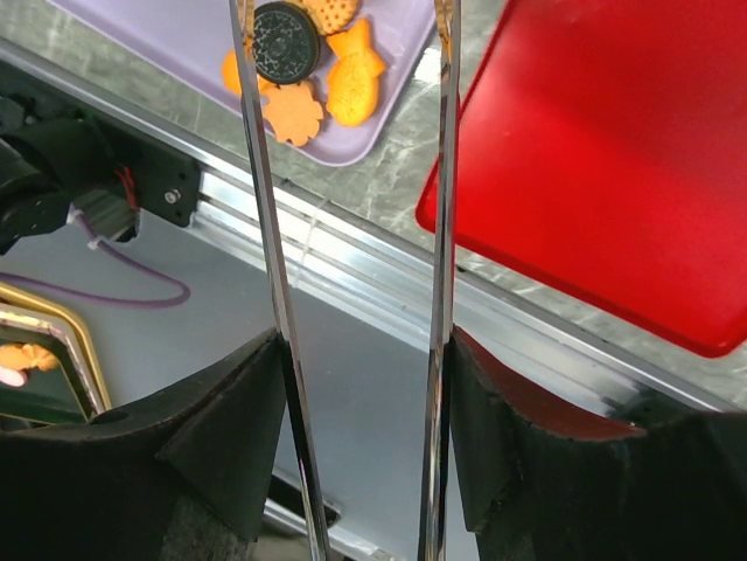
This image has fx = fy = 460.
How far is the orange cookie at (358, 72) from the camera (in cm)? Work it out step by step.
Actual size ≈ 3.5 cm
Edges: (329, 72), (382, 72)
Apparent size = 382 - 329 = 53 px
Distance = focal length × actual size / apparent size = 460 × 3.5 / 53 = 30.4 cm
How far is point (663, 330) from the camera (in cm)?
33.6
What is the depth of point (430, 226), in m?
0.34
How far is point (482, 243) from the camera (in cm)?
34.2
